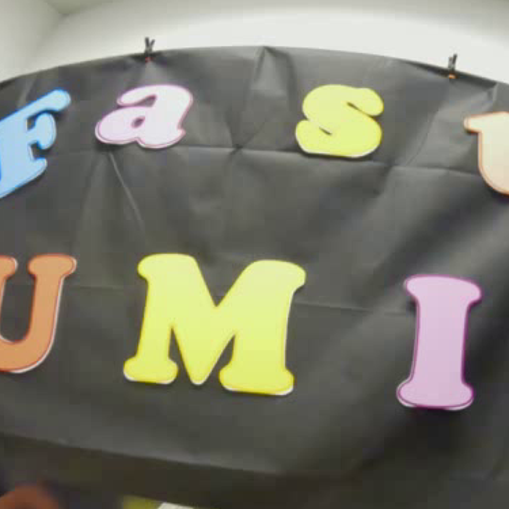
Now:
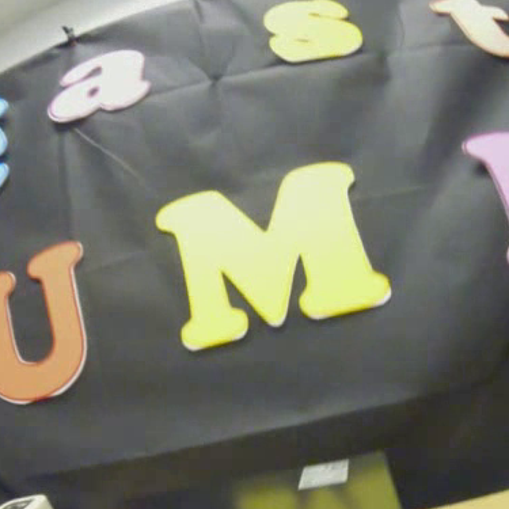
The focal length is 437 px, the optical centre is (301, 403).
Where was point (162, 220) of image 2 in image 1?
[142, 266]
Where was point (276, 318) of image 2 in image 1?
[198, 378]
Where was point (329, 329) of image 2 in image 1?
[234, 400]
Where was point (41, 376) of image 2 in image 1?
[9, 353]
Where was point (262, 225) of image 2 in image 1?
[215, 300]
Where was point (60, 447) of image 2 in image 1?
[3, 412]
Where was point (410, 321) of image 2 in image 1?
[298, 415]
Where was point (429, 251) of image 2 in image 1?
[338, 364]
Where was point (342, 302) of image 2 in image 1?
[252, 383]
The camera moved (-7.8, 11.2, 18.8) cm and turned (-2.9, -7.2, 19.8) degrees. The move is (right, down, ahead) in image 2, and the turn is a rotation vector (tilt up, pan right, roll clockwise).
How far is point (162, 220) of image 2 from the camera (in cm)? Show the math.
Same point in image 1: (142, 266)
Lens distortion: too large to triangulate
Estimated depth ≈ 68.2 cm
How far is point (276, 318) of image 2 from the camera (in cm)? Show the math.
Same point in image 1: (198, 378)
Lens distortion: too large to triangulate
Estimated depth ≈ 71.0 cm
